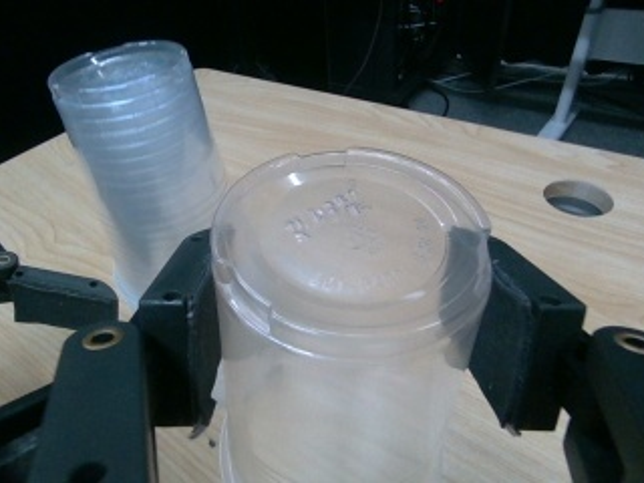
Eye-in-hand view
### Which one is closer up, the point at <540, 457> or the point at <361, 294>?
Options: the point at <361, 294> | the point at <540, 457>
the point at <361, 294>

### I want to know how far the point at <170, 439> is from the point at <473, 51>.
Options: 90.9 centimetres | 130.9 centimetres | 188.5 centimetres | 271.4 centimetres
188.5 centimetres

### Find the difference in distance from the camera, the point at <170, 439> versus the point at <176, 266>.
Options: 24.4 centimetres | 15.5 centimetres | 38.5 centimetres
15.5 centimetres

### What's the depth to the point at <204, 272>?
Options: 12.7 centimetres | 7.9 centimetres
7.9 centimetres

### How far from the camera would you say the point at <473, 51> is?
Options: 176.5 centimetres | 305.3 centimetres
176.5 centimetres

